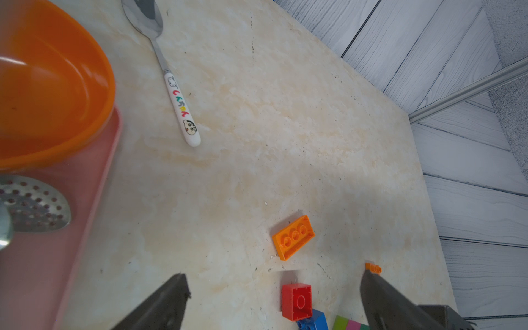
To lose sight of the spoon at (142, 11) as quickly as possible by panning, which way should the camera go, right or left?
Right

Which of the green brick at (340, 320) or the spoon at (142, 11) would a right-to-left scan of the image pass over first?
The green brick

